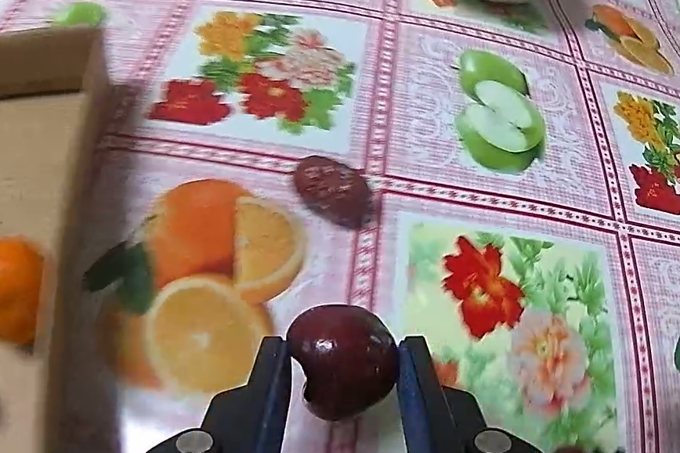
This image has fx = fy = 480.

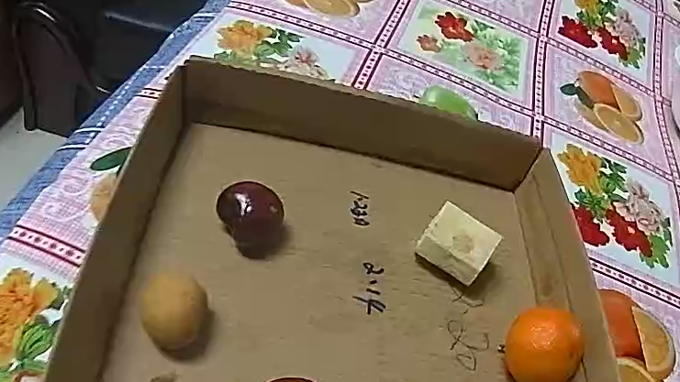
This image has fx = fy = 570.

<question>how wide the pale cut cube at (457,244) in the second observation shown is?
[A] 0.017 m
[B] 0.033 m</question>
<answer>[B] 0.033 m</answer>
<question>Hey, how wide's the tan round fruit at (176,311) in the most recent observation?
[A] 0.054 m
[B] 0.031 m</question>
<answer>[B] 0.031 m</answer>
